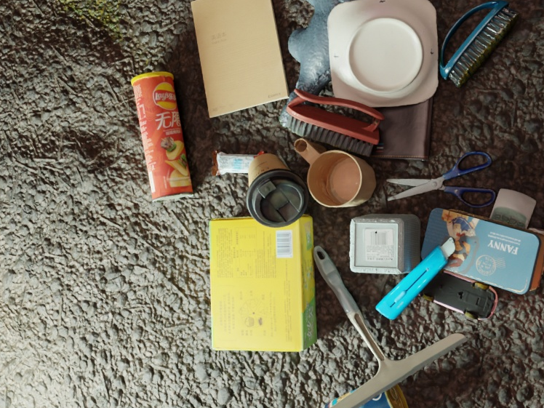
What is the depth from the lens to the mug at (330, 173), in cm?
102.3
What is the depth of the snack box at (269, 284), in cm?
106.4
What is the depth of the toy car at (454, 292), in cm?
99.3
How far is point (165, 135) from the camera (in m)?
1.09
